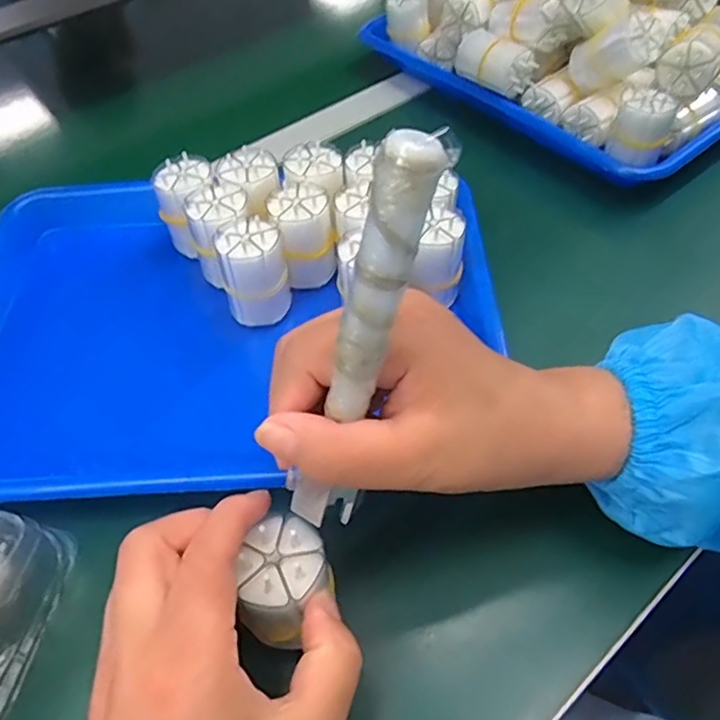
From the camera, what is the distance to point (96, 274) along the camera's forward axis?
45.1cm

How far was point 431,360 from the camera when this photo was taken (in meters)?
0.211

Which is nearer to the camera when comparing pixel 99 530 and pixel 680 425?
pixel 680 425

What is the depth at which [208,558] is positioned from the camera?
0.216 metres

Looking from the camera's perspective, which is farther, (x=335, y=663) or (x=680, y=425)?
(x=680, y=425)

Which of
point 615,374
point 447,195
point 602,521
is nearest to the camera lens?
point 615,374

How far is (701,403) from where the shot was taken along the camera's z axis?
23.6 cm

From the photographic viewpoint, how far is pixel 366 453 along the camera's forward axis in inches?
8.26

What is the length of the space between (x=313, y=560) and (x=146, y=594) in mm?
62

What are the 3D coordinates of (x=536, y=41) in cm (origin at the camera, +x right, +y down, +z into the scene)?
(13.9, -25.2, 48.2)

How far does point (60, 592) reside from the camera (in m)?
0.293

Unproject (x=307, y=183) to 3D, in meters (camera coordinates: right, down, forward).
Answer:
(-0.033, -0.110, 0.377)

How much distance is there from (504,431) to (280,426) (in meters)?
0.080

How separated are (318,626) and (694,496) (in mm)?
153

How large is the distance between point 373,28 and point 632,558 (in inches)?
20.44

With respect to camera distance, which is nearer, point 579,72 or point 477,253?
point 477,253

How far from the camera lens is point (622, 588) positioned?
28.5 cm

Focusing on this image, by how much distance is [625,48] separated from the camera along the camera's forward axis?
0.440m

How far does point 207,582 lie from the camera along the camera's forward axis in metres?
0.208

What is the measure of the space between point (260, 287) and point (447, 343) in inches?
6.53

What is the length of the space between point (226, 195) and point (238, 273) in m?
0.061

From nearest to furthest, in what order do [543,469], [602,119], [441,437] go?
1. [441,437]
2. [543,469]
3. [602,119]

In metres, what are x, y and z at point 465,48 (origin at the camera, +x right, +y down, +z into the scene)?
(0.087, -0.258, 0.502)
